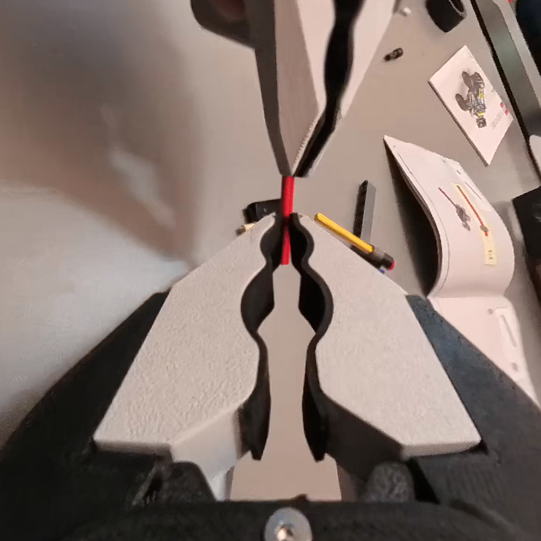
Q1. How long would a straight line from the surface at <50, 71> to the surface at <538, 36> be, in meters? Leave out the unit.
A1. 2.564

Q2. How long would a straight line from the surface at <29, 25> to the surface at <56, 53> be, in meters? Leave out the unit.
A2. 0.014

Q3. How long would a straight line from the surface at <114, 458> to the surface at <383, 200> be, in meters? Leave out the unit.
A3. 0.249

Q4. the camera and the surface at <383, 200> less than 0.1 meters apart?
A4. no

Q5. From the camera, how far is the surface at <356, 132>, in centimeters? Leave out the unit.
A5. 28.2

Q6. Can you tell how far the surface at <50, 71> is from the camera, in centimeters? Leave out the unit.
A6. 17.0

